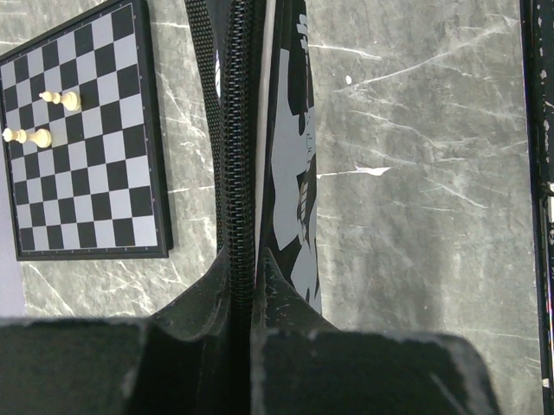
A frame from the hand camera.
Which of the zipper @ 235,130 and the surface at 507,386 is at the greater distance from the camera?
The surface at 507,386.
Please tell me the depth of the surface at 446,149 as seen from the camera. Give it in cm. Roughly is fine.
31cm.
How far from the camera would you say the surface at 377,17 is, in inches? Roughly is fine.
13in.
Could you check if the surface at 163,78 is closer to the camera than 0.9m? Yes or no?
Yes.
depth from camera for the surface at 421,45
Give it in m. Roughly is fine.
0.32m.
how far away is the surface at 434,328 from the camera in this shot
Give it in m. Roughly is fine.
0.33m.
